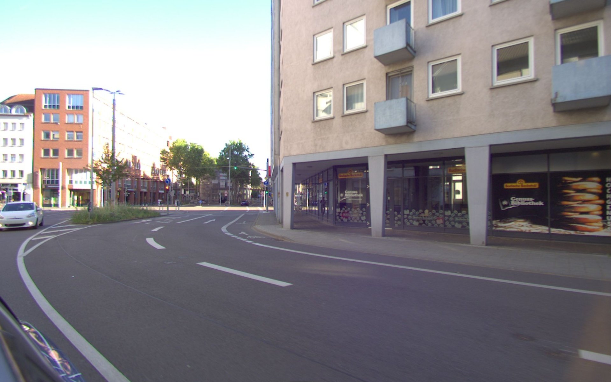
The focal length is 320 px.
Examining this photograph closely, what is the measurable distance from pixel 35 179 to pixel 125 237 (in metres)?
63.9

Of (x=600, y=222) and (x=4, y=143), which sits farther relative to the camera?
(x=4, y=143)

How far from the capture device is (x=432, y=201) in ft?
60.1

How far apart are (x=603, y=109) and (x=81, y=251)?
619 inches

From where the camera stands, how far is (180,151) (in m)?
76.0

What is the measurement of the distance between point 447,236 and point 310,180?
731 inches

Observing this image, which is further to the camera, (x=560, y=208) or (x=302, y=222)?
(x=302, y=222)

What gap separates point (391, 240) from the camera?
12.2 m

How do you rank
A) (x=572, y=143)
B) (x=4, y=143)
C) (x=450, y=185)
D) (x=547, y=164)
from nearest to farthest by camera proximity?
1. (x=572, y=143)
2. (x=547, y=164)
3. (x=450, y=185)
4. (x=4, y=143)

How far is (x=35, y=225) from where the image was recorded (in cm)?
1766

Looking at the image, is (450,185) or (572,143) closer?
(572,143)

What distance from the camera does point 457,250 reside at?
997cm

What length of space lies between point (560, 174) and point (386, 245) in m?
7.18

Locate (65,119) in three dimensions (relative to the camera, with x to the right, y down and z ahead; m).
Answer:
(-45.50, -13.23, 61.30)

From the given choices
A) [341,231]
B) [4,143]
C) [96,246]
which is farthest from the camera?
[4,143]

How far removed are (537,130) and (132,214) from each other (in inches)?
1121

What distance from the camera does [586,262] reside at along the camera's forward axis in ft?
26.3

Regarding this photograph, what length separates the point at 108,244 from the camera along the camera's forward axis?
11088mm

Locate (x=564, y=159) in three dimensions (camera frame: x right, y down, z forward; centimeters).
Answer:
(983, -112, 1186)

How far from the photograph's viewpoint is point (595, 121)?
909 centimetres

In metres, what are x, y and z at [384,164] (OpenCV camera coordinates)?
(3.47, -1.05, 13.21)

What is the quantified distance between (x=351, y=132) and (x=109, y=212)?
19.2 meters

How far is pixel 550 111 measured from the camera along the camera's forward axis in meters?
9.79
